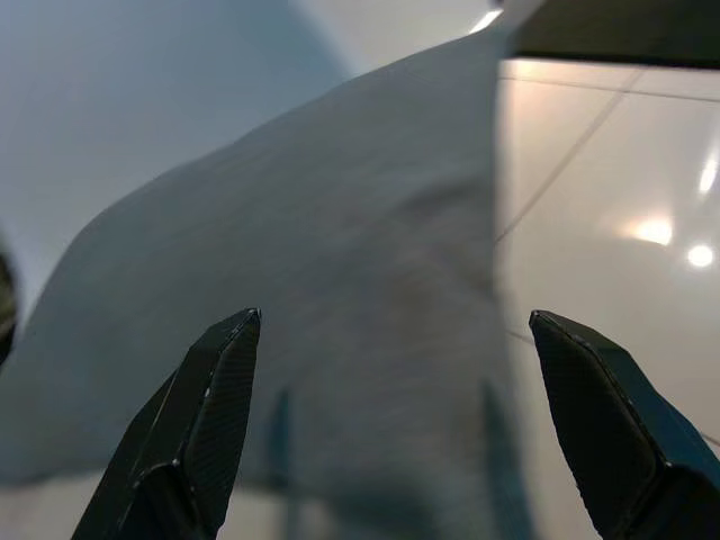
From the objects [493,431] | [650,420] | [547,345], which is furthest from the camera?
[493,431]

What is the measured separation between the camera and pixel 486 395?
14.7 centimetres

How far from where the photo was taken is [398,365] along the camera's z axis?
0.151 metres

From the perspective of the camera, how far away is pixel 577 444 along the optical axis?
90mm

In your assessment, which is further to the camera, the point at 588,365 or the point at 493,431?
the point at 493,431

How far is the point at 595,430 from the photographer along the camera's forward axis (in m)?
0.083

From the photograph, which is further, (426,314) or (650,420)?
(426,314)

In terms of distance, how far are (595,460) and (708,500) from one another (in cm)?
2.1

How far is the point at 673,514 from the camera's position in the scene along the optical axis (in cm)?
6.9

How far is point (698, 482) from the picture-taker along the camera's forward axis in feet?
0.212

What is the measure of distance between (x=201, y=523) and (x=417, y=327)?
9.6cm

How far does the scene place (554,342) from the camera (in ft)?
0.335

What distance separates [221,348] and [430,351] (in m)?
0.080

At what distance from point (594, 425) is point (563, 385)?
1.3 cm

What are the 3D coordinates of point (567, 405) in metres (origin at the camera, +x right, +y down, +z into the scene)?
(0.043, 0.029, 0.093)

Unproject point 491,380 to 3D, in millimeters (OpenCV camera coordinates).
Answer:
(44, 39, 150)

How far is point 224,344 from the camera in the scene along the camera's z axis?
3.61 inches

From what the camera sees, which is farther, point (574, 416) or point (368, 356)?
point (368, 356)

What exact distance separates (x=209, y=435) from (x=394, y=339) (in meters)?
0.088

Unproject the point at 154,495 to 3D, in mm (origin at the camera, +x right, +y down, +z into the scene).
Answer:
(-30, 35, 67)

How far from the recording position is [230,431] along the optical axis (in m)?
0.085

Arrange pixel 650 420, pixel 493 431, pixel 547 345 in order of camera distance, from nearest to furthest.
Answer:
pixel 650 420 → pixel 547 345 → pixel 493 431

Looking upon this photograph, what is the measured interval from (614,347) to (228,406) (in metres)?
0.076
